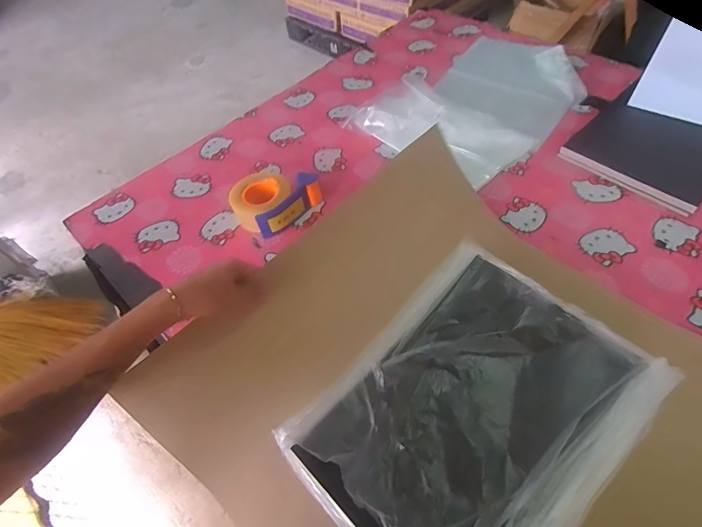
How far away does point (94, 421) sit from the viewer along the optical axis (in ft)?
4.618

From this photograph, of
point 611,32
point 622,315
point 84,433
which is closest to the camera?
point 622,315

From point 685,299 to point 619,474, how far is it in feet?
1.058

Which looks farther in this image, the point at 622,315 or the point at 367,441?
the point at 622,315

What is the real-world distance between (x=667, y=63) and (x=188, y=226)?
1.036m

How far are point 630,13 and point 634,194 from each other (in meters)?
1.613

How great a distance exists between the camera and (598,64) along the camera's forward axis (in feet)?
3.467

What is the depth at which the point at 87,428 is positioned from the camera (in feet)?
4.547

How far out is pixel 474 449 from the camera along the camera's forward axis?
0.454m

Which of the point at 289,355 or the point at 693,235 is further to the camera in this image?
the point at 693,235

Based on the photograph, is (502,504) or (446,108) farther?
(446,108)

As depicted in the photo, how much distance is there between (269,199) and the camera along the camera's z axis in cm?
76.2

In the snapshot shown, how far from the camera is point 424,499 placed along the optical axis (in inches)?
16.75

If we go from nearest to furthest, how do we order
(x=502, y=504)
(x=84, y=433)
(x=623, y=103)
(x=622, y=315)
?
(x=502, y=504) → (x=622, y=315) → (x=623, y=103) → (x=84, y=433)

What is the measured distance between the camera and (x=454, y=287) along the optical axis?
22.90 inches

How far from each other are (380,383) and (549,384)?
20.4cm

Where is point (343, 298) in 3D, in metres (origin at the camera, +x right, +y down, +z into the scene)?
(-0.012, 0.054, 0.611)

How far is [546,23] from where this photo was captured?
2.144 metres

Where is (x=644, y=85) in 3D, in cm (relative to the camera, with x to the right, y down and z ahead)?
(63.2, -38.3, 85.3)

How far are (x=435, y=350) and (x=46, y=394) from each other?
42.5cm

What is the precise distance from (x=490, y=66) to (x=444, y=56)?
0.488ft

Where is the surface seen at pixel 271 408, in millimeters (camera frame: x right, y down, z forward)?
(-119, 217, 595)

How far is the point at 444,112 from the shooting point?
0.910 meters
